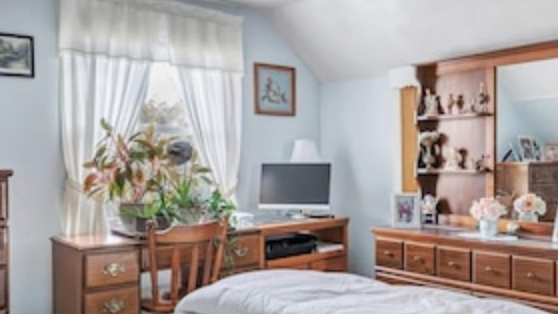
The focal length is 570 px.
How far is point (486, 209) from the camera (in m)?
3.588
